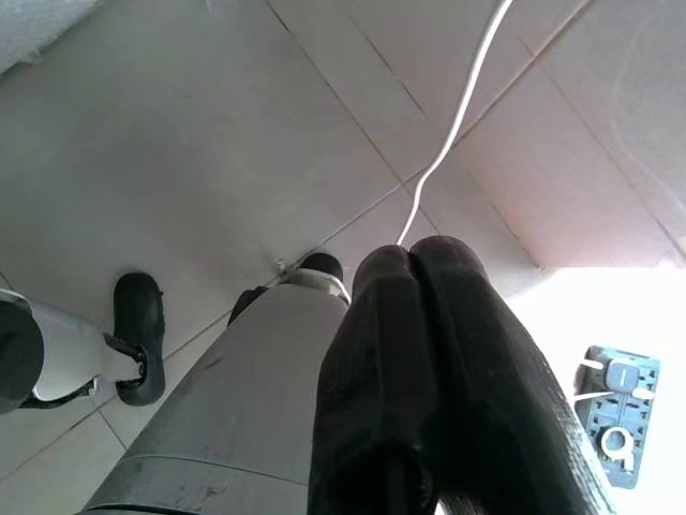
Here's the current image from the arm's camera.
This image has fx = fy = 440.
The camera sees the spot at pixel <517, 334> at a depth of 6.6 centimetres.
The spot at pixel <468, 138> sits 58.1 centimetres from the camera.
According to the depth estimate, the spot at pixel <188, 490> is 9.9 centimetres from the camera.
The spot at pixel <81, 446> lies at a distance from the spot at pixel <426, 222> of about 59.9 centimetres.
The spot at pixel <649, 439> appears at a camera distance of 61.0 centimetres.
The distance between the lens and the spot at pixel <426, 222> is 65.1 centimetres.
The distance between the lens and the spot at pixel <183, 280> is 63.5 centimetres.
